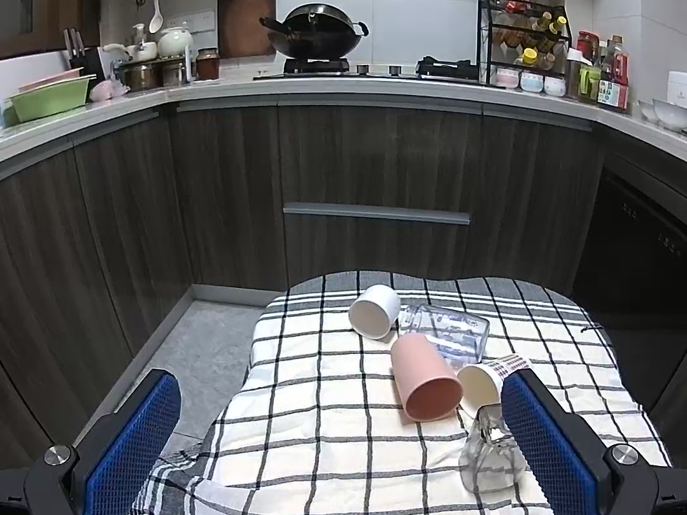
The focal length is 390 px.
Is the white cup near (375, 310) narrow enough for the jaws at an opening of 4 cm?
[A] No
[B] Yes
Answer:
[A]
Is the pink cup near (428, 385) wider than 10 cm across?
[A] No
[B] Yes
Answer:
[A]
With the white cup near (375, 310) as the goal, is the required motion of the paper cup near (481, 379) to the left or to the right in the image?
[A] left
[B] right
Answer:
[A]
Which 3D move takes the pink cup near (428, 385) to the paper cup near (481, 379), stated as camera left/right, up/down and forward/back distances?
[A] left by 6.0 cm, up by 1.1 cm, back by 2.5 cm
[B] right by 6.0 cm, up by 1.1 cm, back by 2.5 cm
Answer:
[B]
